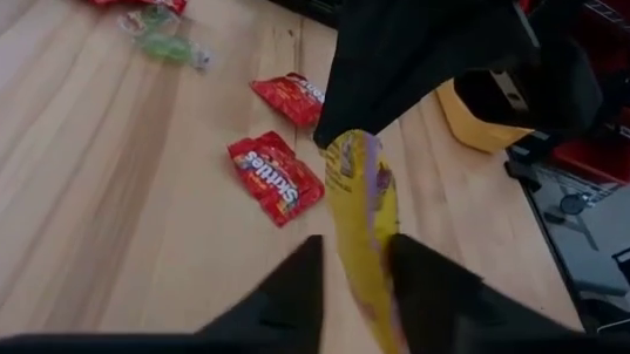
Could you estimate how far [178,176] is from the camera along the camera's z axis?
0.972 ft

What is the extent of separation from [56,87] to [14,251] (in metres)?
0.141

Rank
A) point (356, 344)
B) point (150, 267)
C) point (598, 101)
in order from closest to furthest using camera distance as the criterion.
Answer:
point (598, 101) < point (150, 267) < point (356, 344)

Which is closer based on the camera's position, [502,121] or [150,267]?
[502,121]

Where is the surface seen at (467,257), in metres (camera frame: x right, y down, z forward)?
(0.155, 0.082, 0.382)

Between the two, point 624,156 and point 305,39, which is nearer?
point 305,39

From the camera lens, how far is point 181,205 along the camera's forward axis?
282 mm

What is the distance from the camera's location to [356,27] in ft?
0.480

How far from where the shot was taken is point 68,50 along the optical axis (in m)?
0.325

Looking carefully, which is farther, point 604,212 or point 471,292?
point 604,212

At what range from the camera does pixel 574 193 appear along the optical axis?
2.278 m

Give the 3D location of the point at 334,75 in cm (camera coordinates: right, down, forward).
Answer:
(0.8, -3.9, 14.8)

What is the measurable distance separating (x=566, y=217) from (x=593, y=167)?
25.32 inches

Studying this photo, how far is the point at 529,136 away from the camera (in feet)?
2.317

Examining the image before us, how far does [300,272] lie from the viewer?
0.260 ft

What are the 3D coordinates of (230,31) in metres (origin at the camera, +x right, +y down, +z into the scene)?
(-0.098, -0.169, 0.443)

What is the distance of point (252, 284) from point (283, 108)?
0.185 metres

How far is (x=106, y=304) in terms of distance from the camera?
0.222 meters

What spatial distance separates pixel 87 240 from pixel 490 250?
37.6 centimetres

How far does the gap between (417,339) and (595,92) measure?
15.4 centimetres

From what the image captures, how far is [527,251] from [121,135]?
0.436 m

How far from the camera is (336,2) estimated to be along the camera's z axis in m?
0.555

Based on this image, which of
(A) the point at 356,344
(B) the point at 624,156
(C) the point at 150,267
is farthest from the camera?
(B) the point at 624,156
